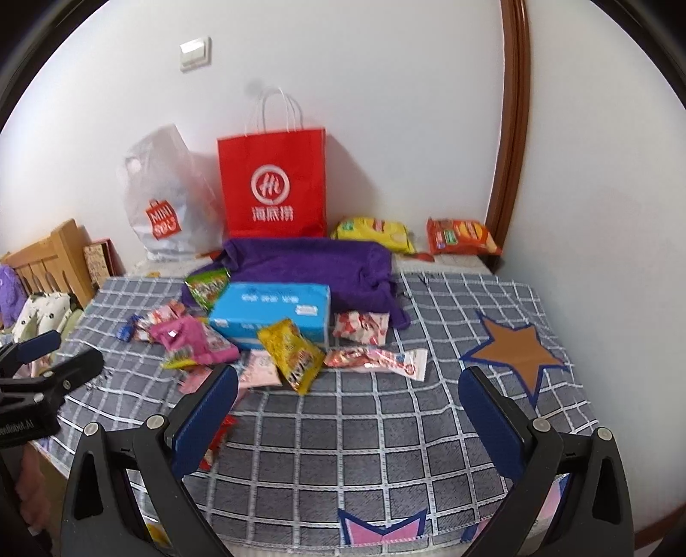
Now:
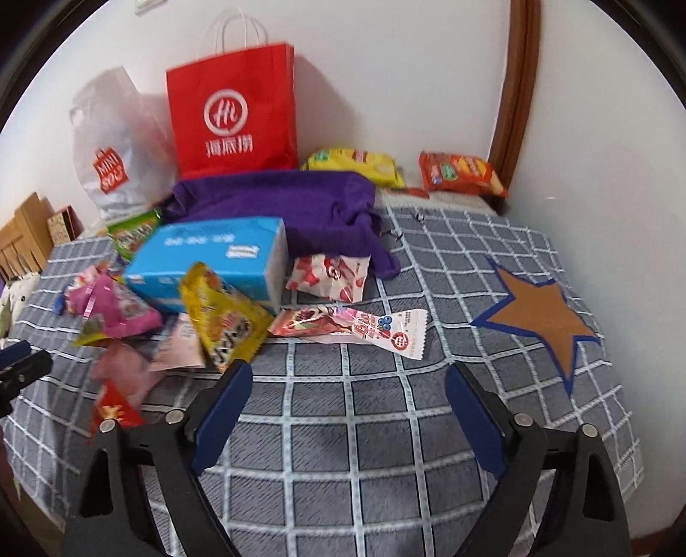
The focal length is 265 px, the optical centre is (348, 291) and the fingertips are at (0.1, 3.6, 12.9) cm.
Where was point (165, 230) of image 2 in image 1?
[236, 287]
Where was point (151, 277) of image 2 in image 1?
[234, 322]
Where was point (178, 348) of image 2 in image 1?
[259, 373]
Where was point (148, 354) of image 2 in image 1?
[229, 377]
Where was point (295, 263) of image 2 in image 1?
[337, 317]
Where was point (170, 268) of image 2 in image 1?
[251, 318]
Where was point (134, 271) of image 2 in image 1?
[217, 316]
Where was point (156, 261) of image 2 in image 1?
[236, 310]
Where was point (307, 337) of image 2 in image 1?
[349, 368]
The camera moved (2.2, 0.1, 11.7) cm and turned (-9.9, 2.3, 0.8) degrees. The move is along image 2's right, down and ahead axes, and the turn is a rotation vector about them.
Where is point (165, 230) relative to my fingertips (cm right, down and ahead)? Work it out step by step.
In image 1: (236, 287)
Lens distortion: too large to triangulate
Estimated depth ~ 23.0 cm
Right of the camera ~ -19.9 cm
Down from the camera ~ -6.6 cm
Offset = (right, down, depth) - fingertips = (-19.9, -6.6, 23.0) - (0.1, 3.6, 12.9) = (-20.0, -10.2, 10.1) cm
Between the fingers? no
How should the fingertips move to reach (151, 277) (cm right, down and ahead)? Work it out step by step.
In image 1: (234, 322)
Lens distortion: too large to triangulate
Estimated depth ~ 18.8 cm
Right of the camera ~ -17.7 cm
Down from the camera ~ -1.3 cm
Offset = (right, down, depth) - fingertips = (-17.7, -1.3, 18.8) - (0.1, 3.6, 12.9) = (-17.8, -4.9, 5.9) cm
Between the fingers? no
